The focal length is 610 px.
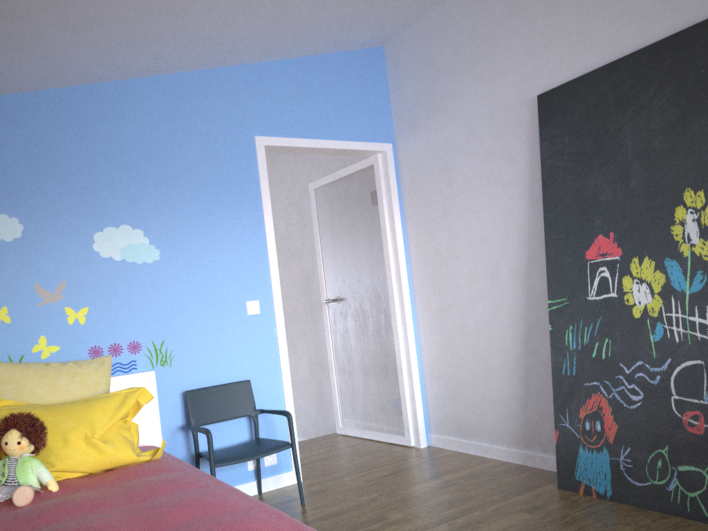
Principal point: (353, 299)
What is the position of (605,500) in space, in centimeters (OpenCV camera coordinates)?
(116, 93, 284)

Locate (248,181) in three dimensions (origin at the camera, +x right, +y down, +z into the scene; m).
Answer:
(-0.64, -0.71, 3.70)

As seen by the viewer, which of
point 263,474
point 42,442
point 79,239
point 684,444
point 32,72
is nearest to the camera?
point 42,442

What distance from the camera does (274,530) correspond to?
5.40ft

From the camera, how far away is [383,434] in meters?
4.52

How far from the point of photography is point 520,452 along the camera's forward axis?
3557 mm

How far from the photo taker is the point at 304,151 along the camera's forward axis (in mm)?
4005

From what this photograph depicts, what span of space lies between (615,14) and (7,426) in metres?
3.11

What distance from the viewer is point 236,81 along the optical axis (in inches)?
146

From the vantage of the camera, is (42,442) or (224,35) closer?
(42,442)

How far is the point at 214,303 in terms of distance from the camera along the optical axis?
3533 mm

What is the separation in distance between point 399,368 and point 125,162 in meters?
2.22

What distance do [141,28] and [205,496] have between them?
209cm

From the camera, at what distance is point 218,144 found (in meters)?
3.61

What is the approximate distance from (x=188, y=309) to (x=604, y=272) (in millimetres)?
2192

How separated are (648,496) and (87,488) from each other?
7.58 feet

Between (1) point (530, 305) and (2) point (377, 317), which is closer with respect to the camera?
(1) point (530, 305)

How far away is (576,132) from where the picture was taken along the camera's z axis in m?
2.99

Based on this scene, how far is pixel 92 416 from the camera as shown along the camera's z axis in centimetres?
252

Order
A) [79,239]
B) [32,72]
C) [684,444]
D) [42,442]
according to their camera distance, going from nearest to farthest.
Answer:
[42,442] < [684,444] < [32,72] < [79,239]

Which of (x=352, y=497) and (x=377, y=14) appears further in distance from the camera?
(x=377, y=14)

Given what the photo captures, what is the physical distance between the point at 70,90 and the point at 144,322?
1269mm

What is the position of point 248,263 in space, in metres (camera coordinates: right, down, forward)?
(-0.63, -0.22, 3.66)
